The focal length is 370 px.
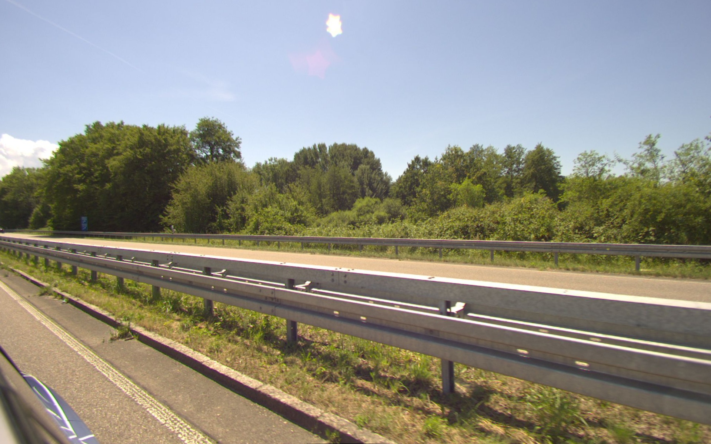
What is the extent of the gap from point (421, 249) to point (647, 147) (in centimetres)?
932

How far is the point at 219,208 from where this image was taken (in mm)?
39076

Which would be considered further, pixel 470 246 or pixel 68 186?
pixel 68 186

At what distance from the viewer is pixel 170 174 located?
166ft

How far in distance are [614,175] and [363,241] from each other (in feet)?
34.5

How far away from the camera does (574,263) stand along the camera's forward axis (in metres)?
11.7

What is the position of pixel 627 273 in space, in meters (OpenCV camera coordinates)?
(7.26, 1.36, 9.67)

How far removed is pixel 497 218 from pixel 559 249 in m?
4.77

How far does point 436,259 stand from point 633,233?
254 inches

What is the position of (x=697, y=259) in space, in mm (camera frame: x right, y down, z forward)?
(10459, 1122, 11112)

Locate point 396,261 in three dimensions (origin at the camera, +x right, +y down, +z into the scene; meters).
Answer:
(1.72, 1.47, 13.84)

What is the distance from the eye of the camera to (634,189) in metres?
13.0

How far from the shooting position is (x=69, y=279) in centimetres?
990

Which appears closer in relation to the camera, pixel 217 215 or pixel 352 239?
pixel 352 239

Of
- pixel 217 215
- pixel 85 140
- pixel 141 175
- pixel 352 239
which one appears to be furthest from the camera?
pixel 85 140

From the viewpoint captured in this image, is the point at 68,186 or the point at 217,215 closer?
the point at 217,215

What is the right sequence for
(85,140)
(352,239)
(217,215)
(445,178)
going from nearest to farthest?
(352,239)
(445,178)
(217,215)
(85,140)

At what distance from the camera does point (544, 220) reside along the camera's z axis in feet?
48.3

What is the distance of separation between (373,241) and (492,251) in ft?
17.0

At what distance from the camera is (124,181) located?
1766 inches

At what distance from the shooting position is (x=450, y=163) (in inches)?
1486

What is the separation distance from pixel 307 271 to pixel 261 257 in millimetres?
5538

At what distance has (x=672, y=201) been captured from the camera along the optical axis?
38.2ft
